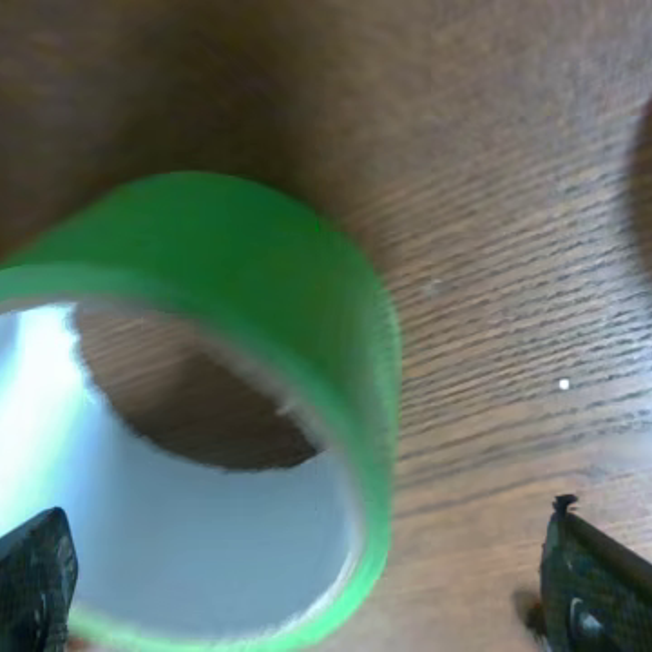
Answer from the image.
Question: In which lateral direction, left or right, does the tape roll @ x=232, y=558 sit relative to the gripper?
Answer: left

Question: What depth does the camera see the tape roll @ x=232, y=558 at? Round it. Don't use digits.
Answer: fourteen centimetres

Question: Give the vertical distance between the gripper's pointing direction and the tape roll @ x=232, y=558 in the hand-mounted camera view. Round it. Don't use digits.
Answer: four centimetres down

